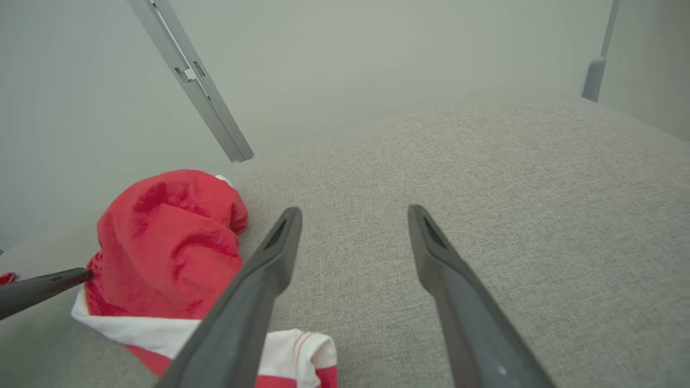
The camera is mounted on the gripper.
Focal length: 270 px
The point at (179, 73) appears at a camera distance of 61.8 centimetres.
The estimated depth of the point at (180, 300) from the camera is 18.5 centimetres.
The z-distance from the camera to the point at (440, 304) is 7.6 centimetres.
